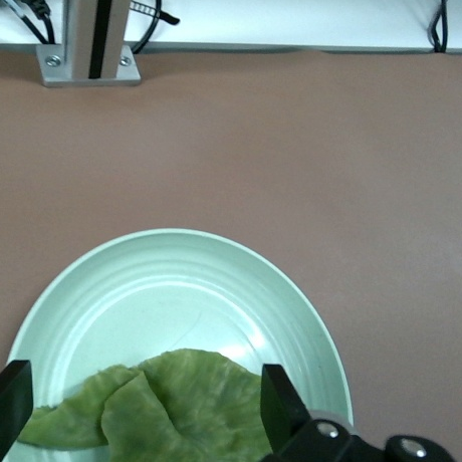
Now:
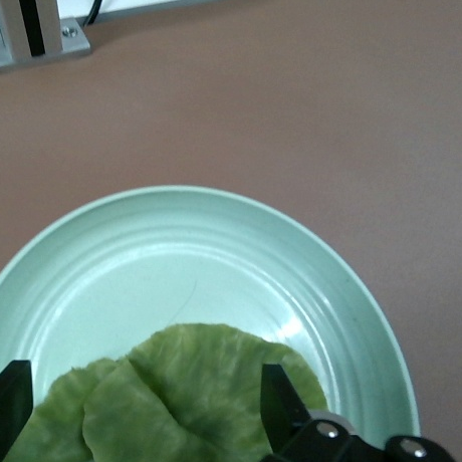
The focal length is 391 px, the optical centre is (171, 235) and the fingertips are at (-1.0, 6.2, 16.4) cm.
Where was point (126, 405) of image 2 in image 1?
[138, 408]
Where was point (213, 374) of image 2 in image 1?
[204, 392]
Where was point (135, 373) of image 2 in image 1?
[147, 382]
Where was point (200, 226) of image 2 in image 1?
[211, 266]
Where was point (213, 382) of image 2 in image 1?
[203, 398]
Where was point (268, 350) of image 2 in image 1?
[250, 379]
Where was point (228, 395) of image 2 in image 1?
[213, 410]
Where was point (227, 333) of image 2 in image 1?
[219, 361]
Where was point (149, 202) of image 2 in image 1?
[171, 239]
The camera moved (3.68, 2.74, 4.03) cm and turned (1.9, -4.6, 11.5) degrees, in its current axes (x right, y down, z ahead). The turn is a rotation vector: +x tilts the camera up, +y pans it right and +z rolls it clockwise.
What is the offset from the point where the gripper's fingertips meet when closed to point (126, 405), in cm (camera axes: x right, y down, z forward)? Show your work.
In image 1: (138, 408)
Lens distortion: small
Corrected for the turn = (138, 408) rotated by (-1.9, 4.6, -11.5) degrees = (206, 424)
Shift in x = 206 − 126 = 80 px
Pixels from centre = 206 − 171 = 35 px
Depth = (focal length × move right − pixels from centre × move ahead) / shift = (391 × 3.68 − 35 × 4.03) / 80 = (1438.88 − 141.05) / 80 = 1297.83 / 80 = 16.2 cm
Right of the camera = (x − centre x) × depth / focal length = (126 − 171) × 16.2 / 391 = -1.9 cm
Down from the camera = (y − centre y) × depth / focal length = (405 − 235) × 16.2 / 391 = 7.0 cm
Offset = (right, down, depth) − fingertips = (-1.9, 7.0, 16.2) − (-1.0, 6.2, 16.4) = (-0.9, 0.8, -0.2) cm
Is that point where the fingertips would close? yes
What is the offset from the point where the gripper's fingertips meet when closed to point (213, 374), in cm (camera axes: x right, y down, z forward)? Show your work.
In image 1: (204, 392)
Lens distortion: small
Corrected for the turn = (204, 392) rotated by (-1.9, 4.6, -11.5) degrees = (269, 396)
Shift in x = 269 − 213 = 56 px
Pixels from centre = 269 − 171 = 98 px
Depth = (focal length × move right − pixels from centre × move ahead) / shift = (391 × 3.68 − 98 × 4.03) / 56 = (1438.88 − 394.94) / 56 = 1043.94 / 56 = 18.6 cm
Right of the camera = (x − centre x) × depth / focal length = (213 − 171) × 18.6 / 391 = 2.0 cm
Down from the camera = (y − centre y) × depth / focal length = (374 − 235) × 18.6 / 391 = 6.6 cm
Offset = (right, down, depth) − fingertips = (2.0, 6.6, 18.6) − (-1.0, 6.2, 16.4) = (3.0, 0.4, 2.2) cm
Is that point where the fingertips would close? no
